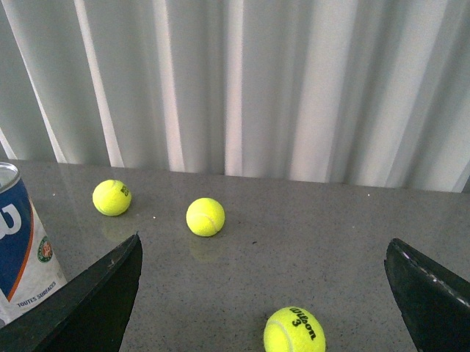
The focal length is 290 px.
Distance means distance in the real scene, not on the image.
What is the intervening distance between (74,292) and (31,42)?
69.8 cm

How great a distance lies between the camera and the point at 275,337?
308mm

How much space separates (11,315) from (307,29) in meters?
0.61

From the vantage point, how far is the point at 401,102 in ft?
1.93

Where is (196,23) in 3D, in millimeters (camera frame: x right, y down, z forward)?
(-75, -304, 563)

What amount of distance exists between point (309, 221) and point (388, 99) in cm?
30.2

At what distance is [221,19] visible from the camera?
21.97 inches

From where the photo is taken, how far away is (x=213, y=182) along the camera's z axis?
2.219 feet

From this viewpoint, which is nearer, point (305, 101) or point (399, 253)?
point (399, 253)

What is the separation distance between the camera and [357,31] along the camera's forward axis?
0.54 meters

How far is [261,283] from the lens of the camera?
0.43 m

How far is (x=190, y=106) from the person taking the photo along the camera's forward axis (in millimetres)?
639

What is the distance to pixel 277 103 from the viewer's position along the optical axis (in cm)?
63.5

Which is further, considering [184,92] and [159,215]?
[184,92]

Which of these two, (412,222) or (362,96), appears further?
(362,96)

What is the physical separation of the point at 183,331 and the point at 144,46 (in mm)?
540

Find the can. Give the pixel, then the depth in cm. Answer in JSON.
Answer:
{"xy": [22, 250], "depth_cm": 26.4}

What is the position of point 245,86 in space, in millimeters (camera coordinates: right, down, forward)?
(21, -189, 594)
